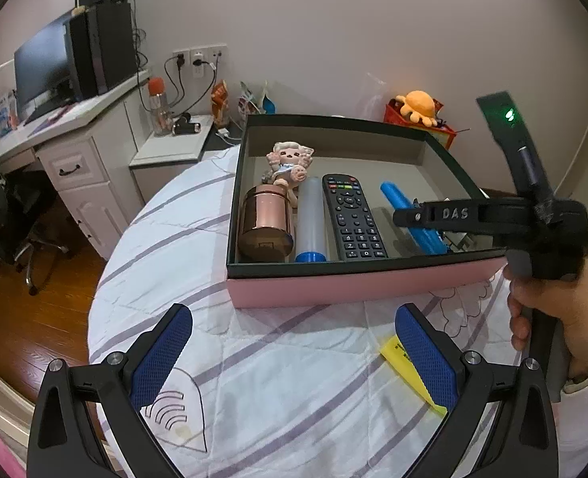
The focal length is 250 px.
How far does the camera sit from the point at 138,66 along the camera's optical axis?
0.716 metres

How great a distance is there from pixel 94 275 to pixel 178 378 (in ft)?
3.880

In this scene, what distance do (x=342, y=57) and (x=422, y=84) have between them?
1.470 ft

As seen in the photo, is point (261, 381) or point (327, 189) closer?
point (261, 381)

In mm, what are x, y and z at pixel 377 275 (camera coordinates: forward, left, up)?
(169, -60, -26)

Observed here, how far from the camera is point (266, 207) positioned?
0.197 meters

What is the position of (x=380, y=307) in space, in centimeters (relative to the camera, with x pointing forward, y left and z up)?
(19.8, -7.4, -5.9)

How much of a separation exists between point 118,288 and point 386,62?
4.127 feet

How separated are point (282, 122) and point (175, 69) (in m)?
0.935

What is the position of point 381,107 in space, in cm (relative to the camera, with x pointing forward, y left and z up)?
(101.3, -42.4, 62.8)

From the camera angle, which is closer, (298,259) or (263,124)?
(298,259)

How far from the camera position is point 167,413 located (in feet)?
0.407

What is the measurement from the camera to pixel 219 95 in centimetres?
87.3

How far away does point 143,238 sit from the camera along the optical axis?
0.221 meters

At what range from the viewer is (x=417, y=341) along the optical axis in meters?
0.084

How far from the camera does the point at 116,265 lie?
7.77 inches

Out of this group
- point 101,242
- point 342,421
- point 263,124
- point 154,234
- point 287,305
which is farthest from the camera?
point 101,242

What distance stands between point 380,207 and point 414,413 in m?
0.221

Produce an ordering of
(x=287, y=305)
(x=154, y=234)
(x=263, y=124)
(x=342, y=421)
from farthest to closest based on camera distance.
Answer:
(x=263, y=124) > (x=154, y=234) > (x=287, y=305) > (x=342, y=421)

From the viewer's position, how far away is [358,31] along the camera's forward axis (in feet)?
2.493

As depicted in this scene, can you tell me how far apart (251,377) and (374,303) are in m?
0.118

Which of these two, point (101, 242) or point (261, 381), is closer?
point (261, 381)

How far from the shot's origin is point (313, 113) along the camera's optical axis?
1070 mm
